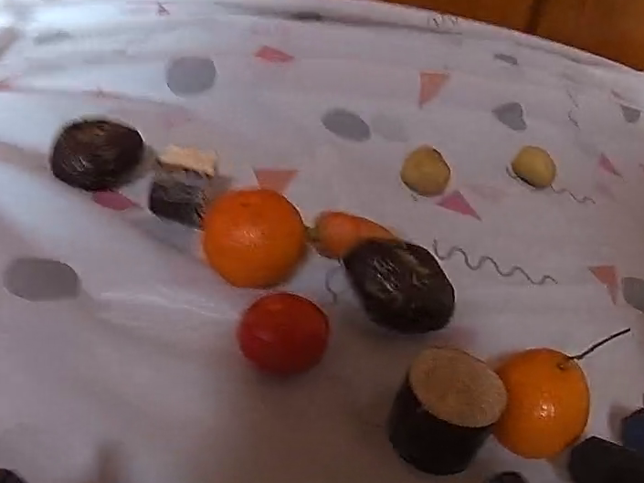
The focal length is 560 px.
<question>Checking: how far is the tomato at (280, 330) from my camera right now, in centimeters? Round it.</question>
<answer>18 centimeters</answer>
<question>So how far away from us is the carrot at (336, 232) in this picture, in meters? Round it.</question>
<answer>0.23 meters</answer>
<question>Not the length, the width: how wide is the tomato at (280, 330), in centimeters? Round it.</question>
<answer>3 centimeters</answer>
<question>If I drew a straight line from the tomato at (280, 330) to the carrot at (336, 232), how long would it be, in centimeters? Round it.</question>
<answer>7 centimeters</answer>
